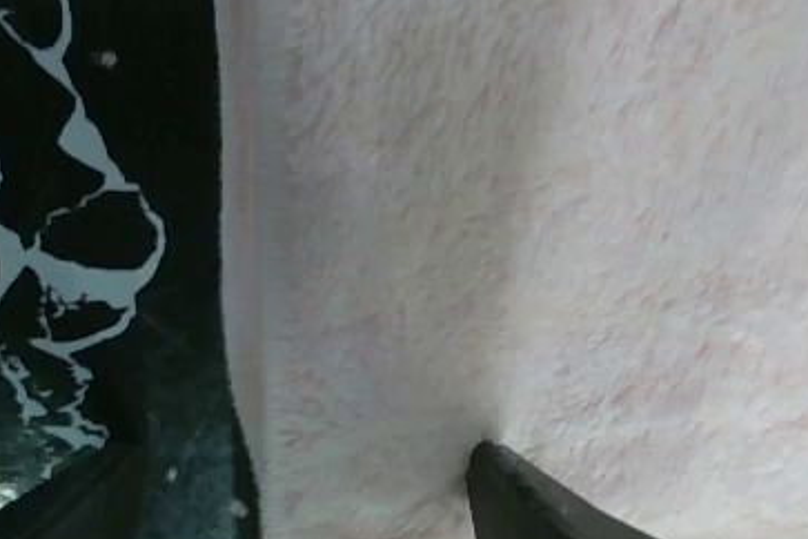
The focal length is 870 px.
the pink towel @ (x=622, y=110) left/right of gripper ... right
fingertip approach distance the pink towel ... 2.1 centimetres
